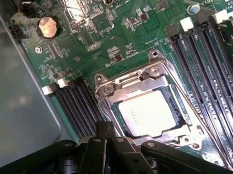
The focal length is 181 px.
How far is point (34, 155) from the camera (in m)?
0.090
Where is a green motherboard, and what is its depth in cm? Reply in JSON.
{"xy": [128, 33], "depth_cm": 15.7}
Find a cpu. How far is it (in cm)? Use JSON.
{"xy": [148, 112], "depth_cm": 16.3}
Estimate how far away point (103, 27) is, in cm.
16.3
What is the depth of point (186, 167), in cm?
7.9
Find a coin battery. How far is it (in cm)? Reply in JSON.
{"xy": [47, 27], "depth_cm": 17.4}
